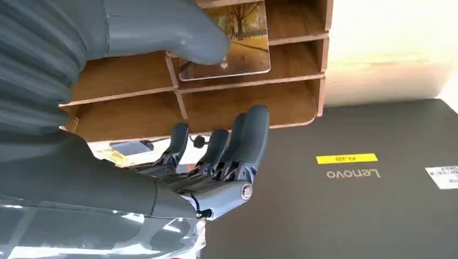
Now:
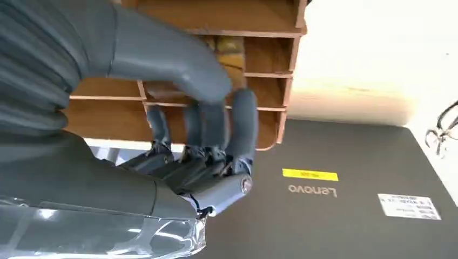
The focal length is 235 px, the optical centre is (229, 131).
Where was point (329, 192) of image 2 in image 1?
[371, 173]
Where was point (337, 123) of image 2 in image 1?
[363, 105]
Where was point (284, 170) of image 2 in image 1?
[318, 158]
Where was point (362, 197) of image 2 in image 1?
[407, 174]
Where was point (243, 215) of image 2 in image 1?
[285, 207]
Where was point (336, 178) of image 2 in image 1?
[375, 159]
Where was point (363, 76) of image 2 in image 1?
[387, 48]
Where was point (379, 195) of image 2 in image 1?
[427, 169]
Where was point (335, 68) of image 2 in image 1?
[357, 44]
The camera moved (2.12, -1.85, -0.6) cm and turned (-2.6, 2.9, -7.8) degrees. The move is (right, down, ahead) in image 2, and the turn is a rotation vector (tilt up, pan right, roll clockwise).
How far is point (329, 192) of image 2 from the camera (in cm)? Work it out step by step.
Same point in image 1: (371, 173)
Lens distortion: small
Corrected for the turn = (371, 173) rotated by (2.6, -2.9, 7.8) degrees = (348, 178)
Shift in x = 348 − 329 = 19 px
Pixels from centre = 348 − 229 = 119 px
Depth = (focal length × move right − pixels from centre × move ahead) ÷ shift = (235 × 2.12 − 119 × (-0.6)) ÷ 19 = (498.2 − (-71.4)) ÷ 19 = 569.6 ÷ 19 = 30.0 cm
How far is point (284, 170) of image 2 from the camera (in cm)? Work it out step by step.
Same point in image 1: (318, 158)
Lens distortion: small
Corrected for the turn = (318, 158) rotated by (2.6, -2.9, 7.8) degrees = (301, 158)
Shift in x = 301 − 284 = 17 px
Pixels from centre = 301 − 229 = 72 px
Depth = (focal length × move right − pixels from centre × move ahead) ÷ shift = (235 × 2.12 − 72 × (-0.6)) ÷ 17 = (498.2 − (-43.2)) ÷ 17 = 541.4 ÷ 17 = 31.8 cm
